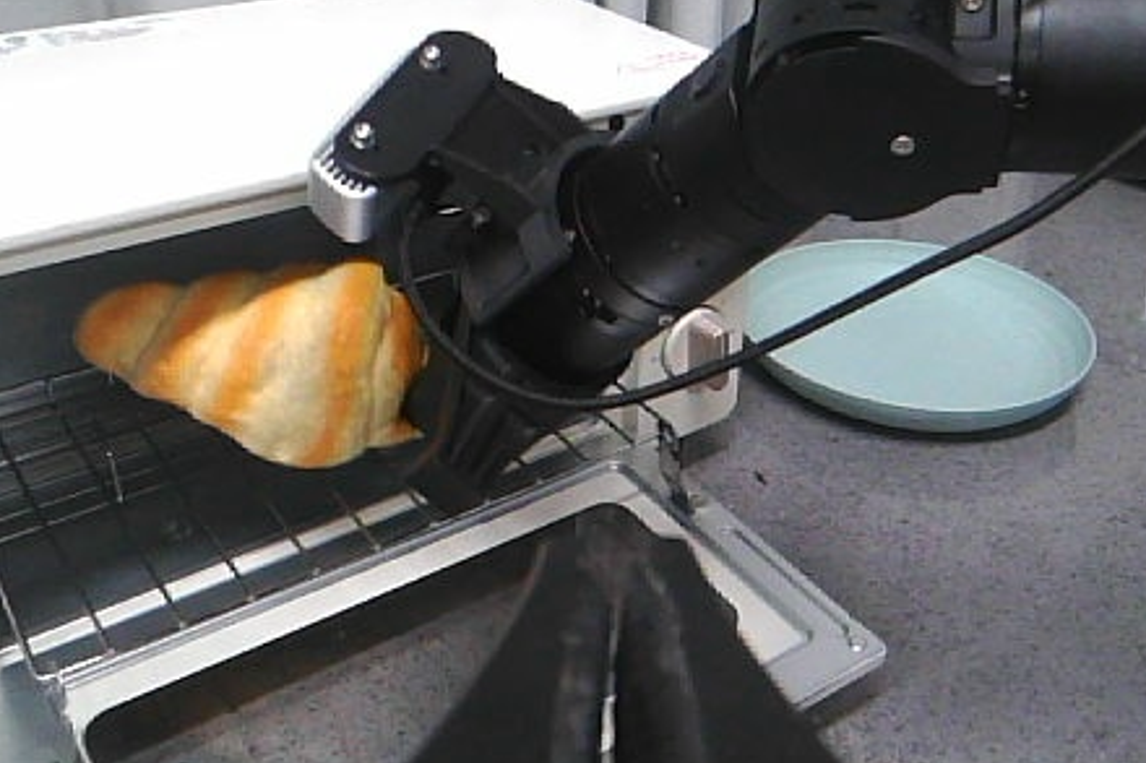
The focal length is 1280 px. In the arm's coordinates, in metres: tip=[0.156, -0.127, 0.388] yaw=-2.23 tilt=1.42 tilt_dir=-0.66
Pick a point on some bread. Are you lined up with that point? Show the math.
Bread: pixel (295, 358)
Where the gripper would land if lowered straight down: below the image
Gap right in the image ≈ -0.105 m
Gap up in the image ≈ 0.303 m
Image right, in the arm's axes = (cos(yaw), sin(yaw)) = (cos(-2.23), sin(-2.23)) = (-0.612, -0.790)
Image up, in the arm's axes = (-sin(yaw), cos(yaw)) = (0.790, -0.612)
Move = gap right × image right + gap up × image up = -0.105 × (-0.612, -0.790) + 0.303 × (0.790, -0.612) = (0.304, -0.102) m
New position = tip + move = (0.156, -0.127) + (0.304, -0.102) = (0.460, -0.229) m
Distance to move = √(0.304² + (-0.102)²) = 0.321 m
Lined up (within 0.02 m)? 0.321 ≥ 0.02, so no
